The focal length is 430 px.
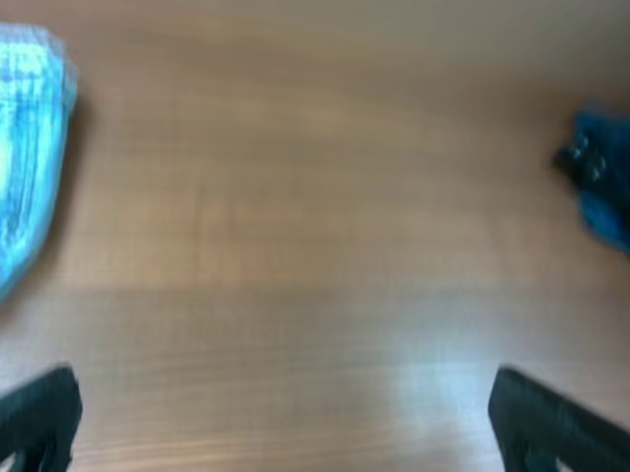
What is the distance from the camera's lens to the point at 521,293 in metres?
0.524

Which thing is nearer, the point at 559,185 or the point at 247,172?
the point at 247,172

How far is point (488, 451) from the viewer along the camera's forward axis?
41.5cm

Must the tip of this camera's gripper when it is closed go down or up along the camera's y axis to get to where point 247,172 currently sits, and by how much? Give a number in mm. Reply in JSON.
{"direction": "up", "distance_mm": 102}

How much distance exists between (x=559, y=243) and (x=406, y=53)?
35.1 cm

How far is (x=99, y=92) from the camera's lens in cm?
42.8

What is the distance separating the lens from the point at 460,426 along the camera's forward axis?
0.415m

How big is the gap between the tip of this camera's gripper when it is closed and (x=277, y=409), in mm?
287

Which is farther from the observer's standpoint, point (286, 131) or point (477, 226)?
point (477, 226)

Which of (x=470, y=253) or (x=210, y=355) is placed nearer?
(x=210, y=355)

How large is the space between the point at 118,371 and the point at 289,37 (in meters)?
0.467

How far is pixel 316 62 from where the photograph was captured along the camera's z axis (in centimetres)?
57.2

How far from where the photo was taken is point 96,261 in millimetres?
354

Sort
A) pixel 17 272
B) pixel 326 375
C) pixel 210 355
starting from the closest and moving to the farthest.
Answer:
pixel 17 272 < pixel 210 355 < pixel 326 375

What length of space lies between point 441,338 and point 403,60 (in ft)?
1.368

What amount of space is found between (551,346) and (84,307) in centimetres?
49.4

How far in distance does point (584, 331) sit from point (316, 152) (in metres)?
0.390

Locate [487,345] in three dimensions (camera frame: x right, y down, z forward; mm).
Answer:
(185, 118, 470)

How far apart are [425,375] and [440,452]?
0.069m

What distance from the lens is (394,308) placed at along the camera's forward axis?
1.464 ft

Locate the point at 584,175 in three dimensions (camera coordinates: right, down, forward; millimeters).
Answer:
(393, -89, 644)

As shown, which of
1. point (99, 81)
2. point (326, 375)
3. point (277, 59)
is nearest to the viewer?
point (326, 375)

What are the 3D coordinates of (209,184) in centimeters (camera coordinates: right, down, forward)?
(-10.8, -5.3, 42.9)

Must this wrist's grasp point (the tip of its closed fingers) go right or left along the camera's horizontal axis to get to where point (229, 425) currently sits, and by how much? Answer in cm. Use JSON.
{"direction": "left", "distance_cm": 6.2}

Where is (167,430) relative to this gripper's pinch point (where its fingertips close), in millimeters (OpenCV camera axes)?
(-107, 116, 225)

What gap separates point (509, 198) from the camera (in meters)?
0.593

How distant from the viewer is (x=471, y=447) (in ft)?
1.345
